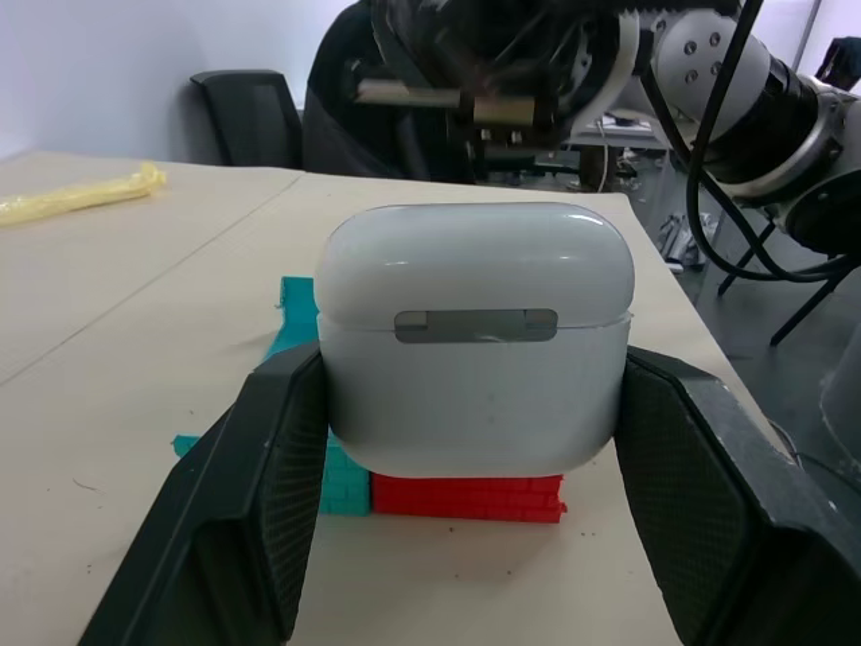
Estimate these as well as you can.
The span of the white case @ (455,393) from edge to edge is 5.0 cm.
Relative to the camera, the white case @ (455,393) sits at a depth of 8.6 cm.
